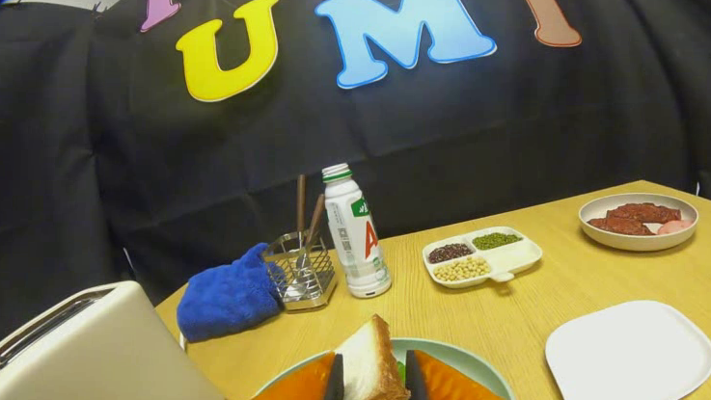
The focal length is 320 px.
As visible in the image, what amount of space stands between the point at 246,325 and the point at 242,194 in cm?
42.0

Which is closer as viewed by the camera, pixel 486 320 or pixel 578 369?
pixel 578 369

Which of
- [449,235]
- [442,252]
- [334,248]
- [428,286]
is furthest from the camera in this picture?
[334,248]

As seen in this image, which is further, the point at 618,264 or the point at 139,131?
the point at 139,131

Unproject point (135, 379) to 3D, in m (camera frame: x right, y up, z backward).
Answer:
(-0.152, -0.130, -0.137)

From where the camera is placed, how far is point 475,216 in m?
0.658

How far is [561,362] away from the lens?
182 millimetres

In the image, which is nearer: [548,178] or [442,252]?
[442,252]

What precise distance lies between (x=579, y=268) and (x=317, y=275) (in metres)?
0.373

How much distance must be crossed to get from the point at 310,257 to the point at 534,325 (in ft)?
1.058

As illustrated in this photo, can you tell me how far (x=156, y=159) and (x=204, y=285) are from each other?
0.539 meters

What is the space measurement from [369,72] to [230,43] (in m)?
0.384

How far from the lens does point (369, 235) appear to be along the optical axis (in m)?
0.420

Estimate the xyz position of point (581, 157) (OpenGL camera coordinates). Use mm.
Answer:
(522, 131, -598)

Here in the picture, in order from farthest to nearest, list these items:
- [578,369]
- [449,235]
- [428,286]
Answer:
[449,235] → [428,286] → [578,369]

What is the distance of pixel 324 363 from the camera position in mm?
121

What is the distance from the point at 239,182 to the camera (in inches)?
28.72

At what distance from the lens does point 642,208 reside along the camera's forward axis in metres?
0.381

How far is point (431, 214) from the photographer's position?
67.0 cm

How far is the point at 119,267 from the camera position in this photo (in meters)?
0.809

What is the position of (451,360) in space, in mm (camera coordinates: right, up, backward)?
(79, -153, -223)

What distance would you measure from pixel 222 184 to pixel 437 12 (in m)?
0.690

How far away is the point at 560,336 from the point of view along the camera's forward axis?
21.6cm
